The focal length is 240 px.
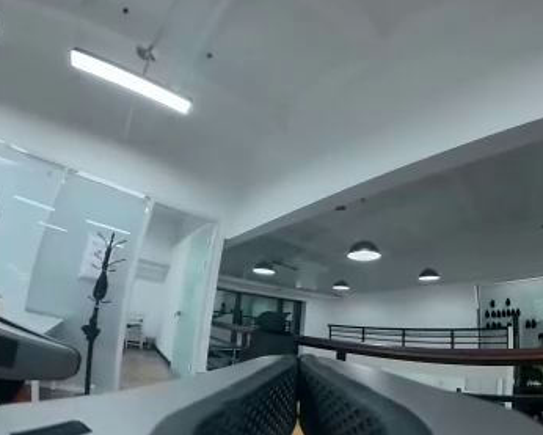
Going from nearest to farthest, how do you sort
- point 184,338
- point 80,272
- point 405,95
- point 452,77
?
point 452,77 < point 405,95 < point 80,272 < point 184,338

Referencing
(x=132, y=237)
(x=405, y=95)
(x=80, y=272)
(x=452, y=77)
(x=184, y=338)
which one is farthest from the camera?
(x=184, y=338)

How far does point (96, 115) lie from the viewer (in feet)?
11.36

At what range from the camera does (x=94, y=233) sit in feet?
9.51

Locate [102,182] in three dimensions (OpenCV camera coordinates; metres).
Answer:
(-2.411, -0.523, 3.122)

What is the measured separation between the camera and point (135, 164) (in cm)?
353.3

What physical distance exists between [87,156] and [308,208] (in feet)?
10.88

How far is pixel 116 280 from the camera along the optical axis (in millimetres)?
2896

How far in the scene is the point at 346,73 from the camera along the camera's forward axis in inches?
108.45

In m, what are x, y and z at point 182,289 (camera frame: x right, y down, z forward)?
(-1.701, 1.340, 4.327)

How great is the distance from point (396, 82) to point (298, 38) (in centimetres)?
134.6

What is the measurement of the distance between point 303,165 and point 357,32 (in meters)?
1.75

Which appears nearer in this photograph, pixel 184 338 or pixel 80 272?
pixel 80 272

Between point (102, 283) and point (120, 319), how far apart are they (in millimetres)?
589

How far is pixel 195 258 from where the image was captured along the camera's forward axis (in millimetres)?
4227

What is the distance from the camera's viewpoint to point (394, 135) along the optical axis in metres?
1.84

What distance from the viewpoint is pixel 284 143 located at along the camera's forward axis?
3.43m

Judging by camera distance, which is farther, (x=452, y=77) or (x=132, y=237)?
(x=132, y=237)

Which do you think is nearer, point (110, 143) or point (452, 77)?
point (452, 77)

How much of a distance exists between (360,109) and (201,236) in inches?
129.05

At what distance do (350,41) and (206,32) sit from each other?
1774 mm

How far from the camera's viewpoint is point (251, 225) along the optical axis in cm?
342.1

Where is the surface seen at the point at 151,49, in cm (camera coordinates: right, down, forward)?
(-113.7, -156.1, 192.5)
